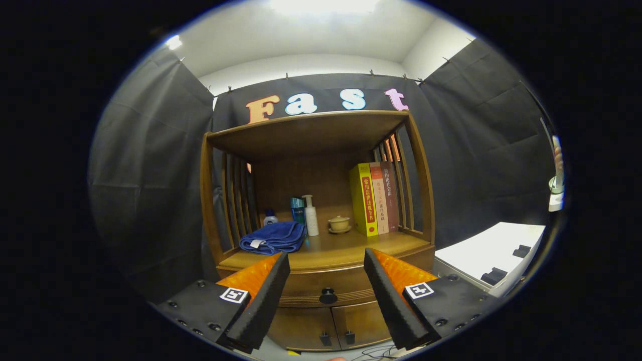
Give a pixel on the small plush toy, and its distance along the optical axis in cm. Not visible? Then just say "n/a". n/a
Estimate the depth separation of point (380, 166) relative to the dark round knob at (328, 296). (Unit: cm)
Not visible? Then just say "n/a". 26.3cm
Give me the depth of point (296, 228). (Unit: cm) 53.1cm
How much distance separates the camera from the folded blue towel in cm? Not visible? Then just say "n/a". 45.9cm
